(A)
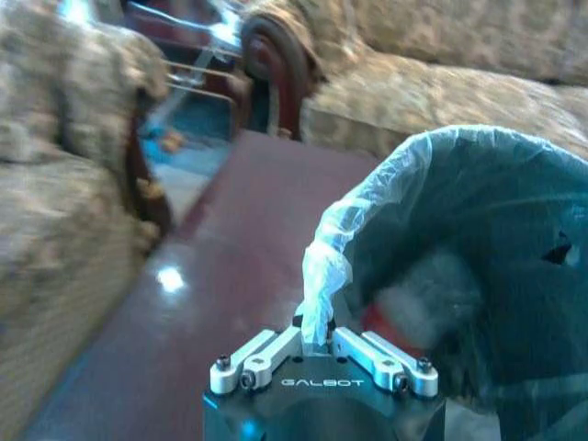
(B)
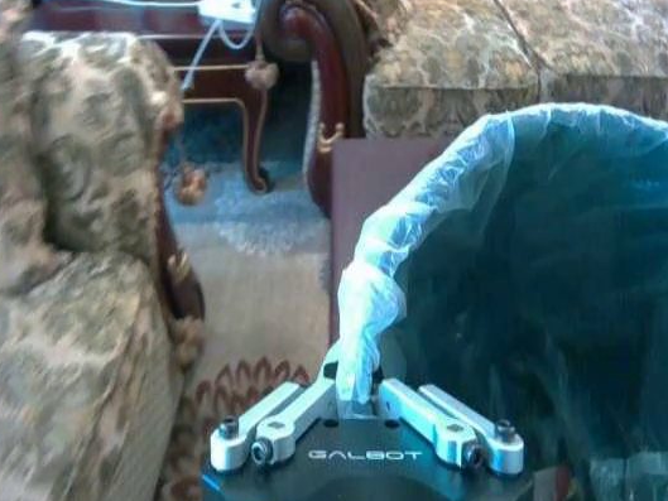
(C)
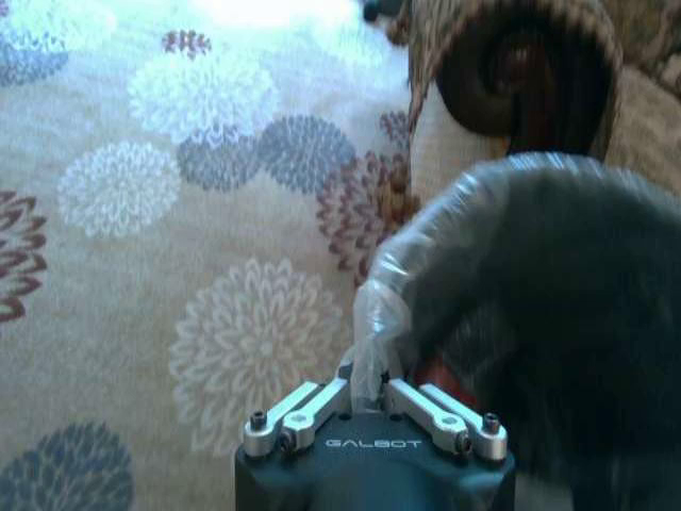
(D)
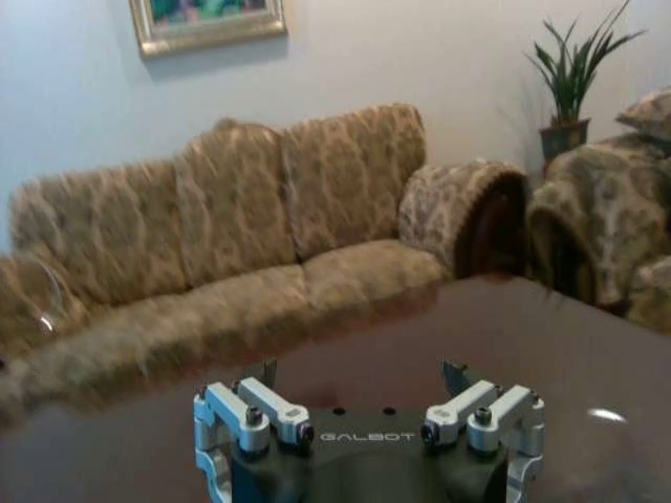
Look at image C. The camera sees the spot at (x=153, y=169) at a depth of 107.8cm.
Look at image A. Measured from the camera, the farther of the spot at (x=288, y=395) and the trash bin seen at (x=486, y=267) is the trash bin seen at (x=486, y=267).
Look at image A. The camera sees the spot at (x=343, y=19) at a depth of 130.0cm.
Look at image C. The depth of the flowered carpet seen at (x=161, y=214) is 99.6cm.
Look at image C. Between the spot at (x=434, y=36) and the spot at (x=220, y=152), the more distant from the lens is the spot at (x=220, y=152).
